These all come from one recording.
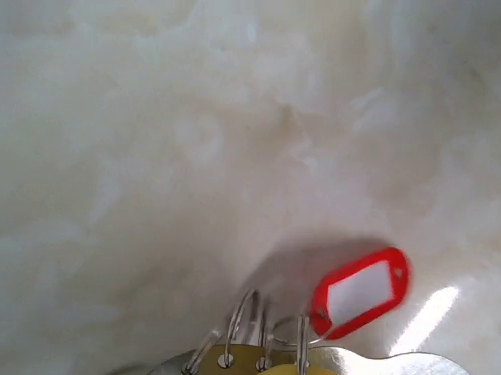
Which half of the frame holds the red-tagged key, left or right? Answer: right
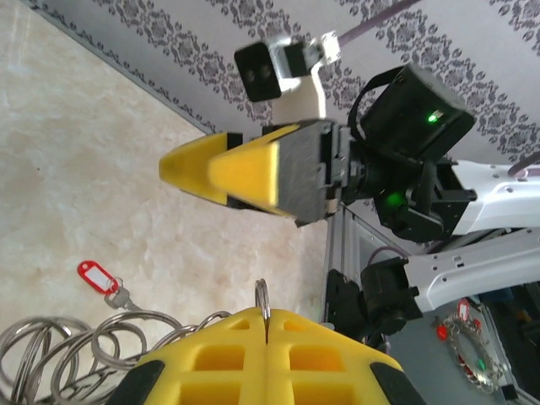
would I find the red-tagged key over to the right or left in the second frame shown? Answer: left
